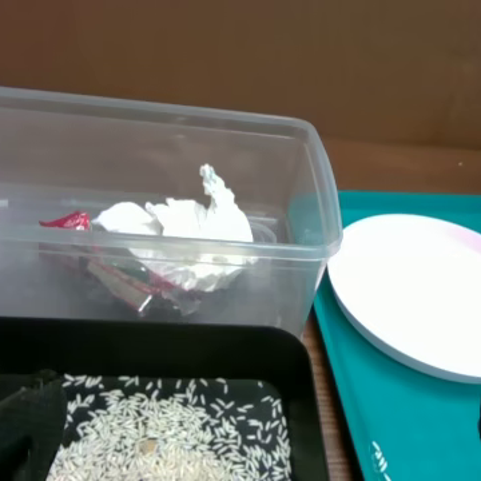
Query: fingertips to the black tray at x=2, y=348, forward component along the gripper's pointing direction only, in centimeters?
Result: 12
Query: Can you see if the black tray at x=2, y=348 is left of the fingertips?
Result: yes
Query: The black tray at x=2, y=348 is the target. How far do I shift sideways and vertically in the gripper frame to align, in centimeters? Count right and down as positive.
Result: (-16, 9)
